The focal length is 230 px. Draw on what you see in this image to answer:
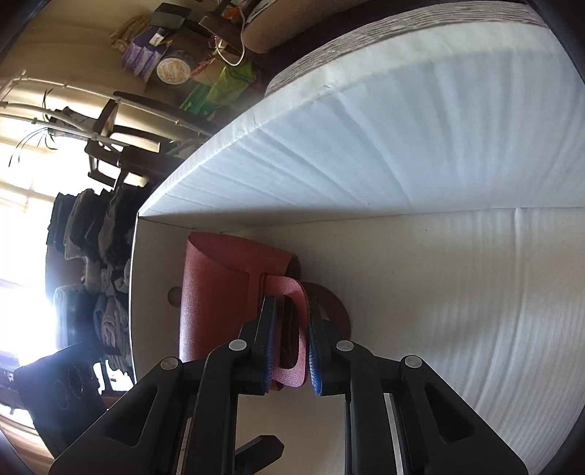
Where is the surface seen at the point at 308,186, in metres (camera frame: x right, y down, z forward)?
(0.009, -0.024, 0.093)

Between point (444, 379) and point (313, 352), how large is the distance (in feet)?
0.267

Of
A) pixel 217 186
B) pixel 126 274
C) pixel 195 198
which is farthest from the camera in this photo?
pixel 126 274

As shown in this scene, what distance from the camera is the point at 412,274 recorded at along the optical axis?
10.9cm

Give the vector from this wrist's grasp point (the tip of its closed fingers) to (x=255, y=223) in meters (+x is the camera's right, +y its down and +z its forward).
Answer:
(-0.026, -0.051, 0.047)

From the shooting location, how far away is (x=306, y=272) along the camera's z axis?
162 mm

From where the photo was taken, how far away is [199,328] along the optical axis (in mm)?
145

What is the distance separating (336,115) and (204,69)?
45.16 inches

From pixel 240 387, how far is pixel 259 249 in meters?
0.101

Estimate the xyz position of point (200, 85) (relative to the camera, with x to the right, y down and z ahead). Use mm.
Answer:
(-509, -912, 1000)

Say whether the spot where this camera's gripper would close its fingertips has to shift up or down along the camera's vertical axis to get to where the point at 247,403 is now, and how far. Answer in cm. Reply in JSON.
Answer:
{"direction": "down", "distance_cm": 12.7}

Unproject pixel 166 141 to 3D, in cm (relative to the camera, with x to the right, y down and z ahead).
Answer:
(-67.0, -55.6, 102.7)

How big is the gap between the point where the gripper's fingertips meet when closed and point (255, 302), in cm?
2.7

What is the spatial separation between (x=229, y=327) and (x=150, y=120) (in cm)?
148.1

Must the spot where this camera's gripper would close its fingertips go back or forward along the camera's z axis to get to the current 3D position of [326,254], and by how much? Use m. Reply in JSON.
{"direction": "forward", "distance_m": 0.022}

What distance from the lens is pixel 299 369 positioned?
10.6 centimetres

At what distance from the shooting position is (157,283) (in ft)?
0.626

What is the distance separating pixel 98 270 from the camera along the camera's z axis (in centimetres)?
62.7

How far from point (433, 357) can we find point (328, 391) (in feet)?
0.226

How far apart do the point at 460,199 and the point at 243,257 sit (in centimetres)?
13.5

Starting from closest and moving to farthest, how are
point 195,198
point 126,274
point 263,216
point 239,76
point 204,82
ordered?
point 195,198, point 263,216, point 126,274, point 239,76, point 204,82

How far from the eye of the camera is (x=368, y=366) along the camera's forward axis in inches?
2.61

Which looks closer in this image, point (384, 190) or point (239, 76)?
point (384, 190)

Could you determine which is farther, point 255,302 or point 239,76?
point 239,76

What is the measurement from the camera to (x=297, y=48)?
0.576 meters

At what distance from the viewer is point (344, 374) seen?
69 millimetres

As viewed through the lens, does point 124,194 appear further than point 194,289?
Yes
